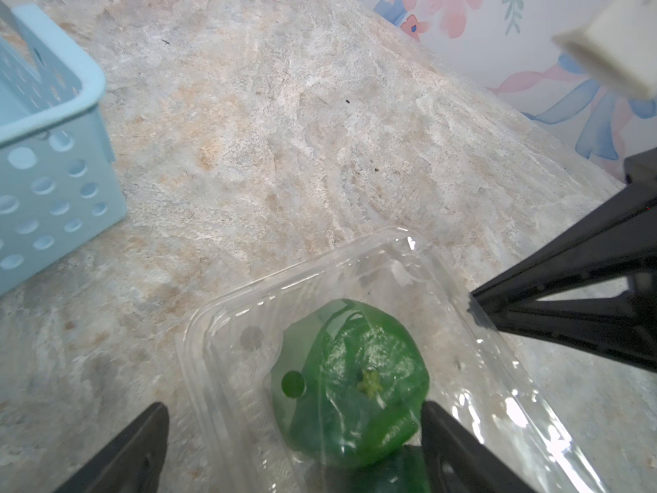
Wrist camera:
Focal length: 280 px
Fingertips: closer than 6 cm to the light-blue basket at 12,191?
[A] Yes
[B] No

B

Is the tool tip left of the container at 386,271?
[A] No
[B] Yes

B

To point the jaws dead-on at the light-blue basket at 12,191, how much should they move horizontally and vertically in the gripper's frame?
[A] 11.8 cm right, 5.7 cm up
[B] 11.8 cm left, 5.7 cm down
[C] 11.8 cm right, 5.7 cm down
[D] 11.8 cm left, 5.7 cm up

D

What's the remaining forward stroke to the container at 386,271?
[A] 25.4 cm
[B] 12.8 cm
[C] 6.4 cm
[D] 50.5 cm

B

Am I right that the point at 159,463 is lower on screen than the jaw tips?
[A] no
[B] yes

B

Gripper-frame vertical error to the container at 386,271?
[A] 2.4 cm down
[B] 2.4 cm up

A

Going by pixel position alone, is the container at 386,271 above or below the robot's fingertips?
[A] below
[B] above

B

